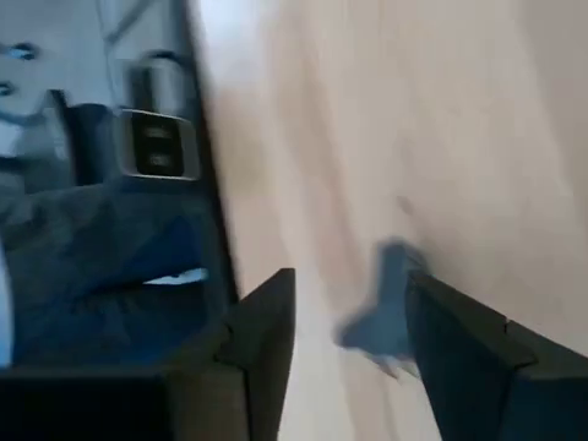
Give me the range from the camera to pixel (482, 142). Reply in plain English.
Somewhere near 159 millimeters.
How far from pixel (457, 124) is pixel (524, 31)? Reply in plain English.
About 42 millimeters apart.
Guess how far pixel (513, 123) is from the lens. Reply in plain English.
Around 150 millimeters.
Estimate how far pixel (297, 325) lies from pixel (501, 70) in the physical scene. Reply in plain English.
I get 163 millimeters.
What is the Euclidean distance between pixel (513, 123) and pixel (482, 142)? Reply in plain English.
~14 millimeters
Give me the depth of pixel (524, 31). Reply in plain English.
Its depth is about 148 millimeters.
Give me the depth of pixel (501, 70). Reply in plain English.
I'd estimate 154 millimeters.
